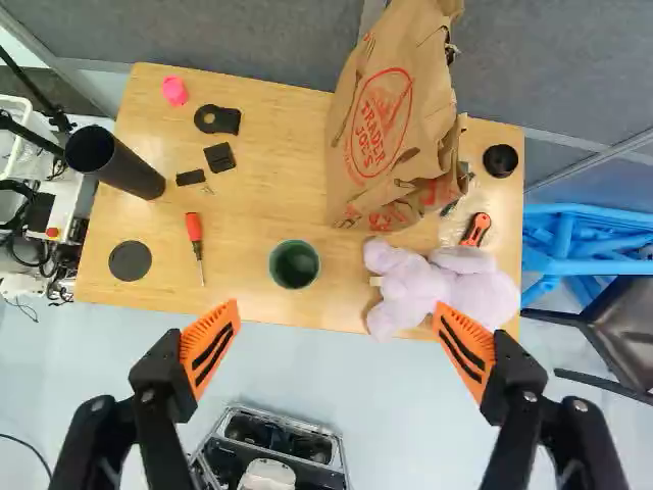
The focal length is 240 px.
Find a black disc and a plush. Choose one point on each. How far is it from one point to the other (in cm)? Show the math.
Black disc: at (130, 259), depth ≈ 55.8 cm
Plush: at (463, 278), depth ≈ 45.9 cm
Gap across the image ≈ 71.7 cm
Depth gap = 55.8 - 45.9 = 9.9 cm
Distance = √(gap across the image² + depth gap²) = √(71.7² + 9.9²) = 72.4 cm
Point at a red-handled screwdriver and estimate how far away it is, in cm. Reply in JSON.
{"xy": [194, 227], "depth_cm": 55.4}
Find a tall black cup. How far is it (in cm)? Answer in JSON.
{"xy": [94, 152], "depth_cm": 45.9}
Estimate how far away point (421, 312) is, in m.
0.485
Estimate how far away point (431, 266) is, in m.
0.498
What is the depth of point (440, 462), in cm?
120.0
